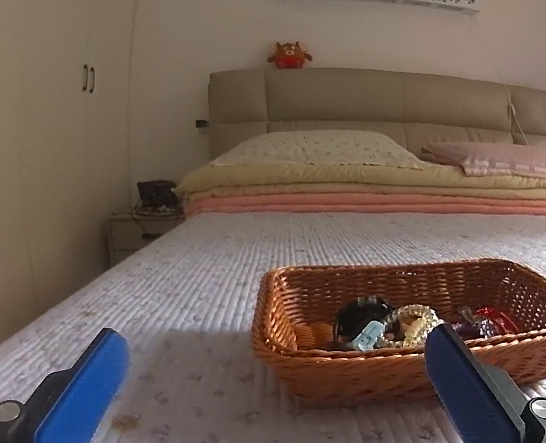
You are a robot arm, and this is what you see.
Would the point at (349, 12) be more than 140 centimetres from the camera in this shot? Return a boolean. True
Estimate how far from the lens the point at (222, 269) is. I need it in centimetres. Approx. 61.0 centimetres.
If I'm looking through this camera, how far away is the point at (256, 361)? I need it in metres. Approx. 0.327 metres.
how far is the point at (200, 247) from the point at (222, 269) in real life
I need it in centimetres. Approx. 15.7 centimetres.
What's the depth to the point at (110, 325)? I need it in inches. Approx. 15.2 inches.
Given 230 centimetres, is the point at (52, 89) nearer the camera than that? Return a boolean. True
